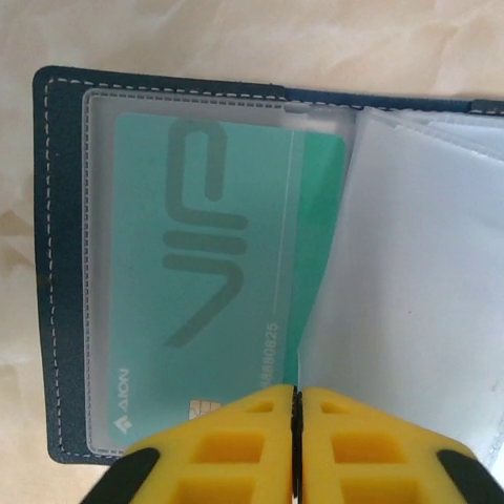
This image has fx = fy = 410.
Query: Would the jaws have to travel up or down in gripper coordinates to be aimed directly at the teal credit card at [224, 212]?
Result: up
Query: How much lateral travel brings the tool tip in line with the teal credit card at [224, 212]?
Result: 2.0 cm left
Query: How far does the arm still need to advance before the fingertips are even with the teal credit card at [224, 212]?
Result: 3.5 cm
